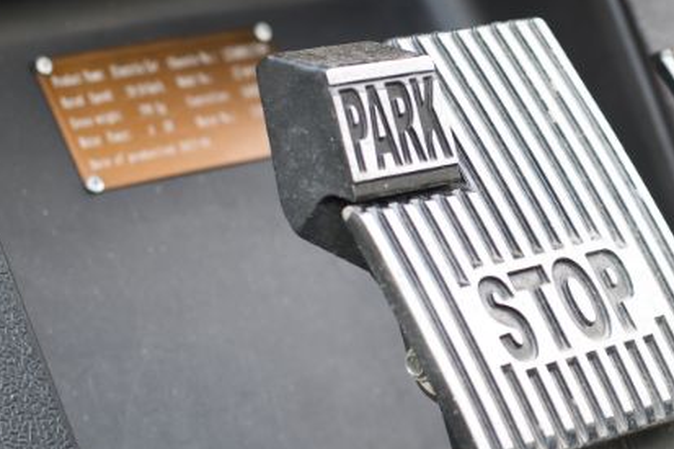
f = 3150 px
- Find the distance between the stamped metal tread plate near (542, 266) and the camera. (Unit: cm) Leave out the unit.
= 103.5
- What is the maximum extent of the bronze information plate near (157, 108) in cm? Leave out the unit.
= 8.3
